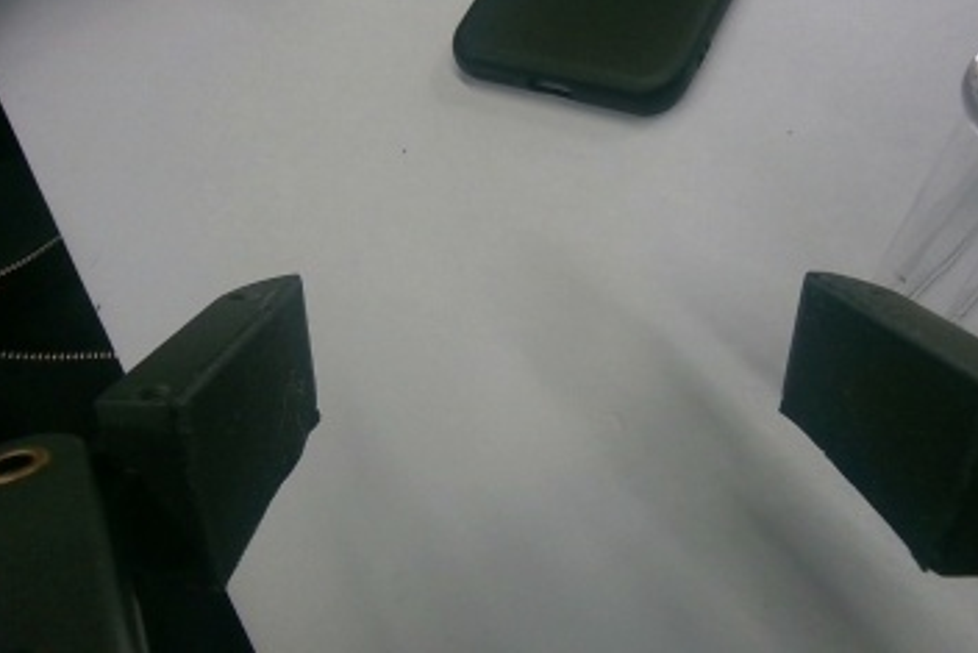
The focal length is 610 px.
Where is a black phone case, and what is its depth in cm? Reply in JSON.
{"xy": [601, 34], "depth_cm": 17.5}
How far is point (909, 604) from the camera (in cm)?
11.2
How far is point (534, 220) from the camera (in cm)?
16.8
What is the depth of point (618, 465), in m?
0.137
